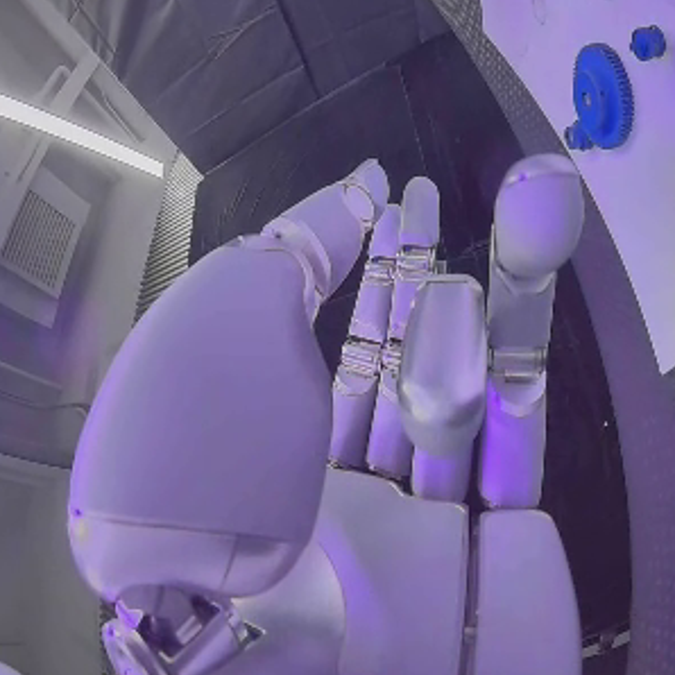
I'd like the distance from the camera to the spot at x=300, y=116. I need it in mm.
I'd say 1170 millimeters.
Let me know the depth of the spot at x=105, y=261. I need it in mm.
It's roughly 1433 millimeters from the lens.
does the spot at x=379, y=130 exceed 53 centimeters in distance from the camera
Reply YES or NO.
YES
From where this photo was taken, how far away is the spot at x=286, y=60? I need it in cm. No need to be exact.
Close to 100 centimeters.
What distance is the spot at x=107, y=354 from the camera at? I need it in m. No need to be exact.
Depth: 1.36 meters.
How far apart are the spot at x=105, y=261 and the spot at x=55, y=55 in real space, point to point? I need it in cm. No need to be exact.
About 128 centimeters, straight-line.
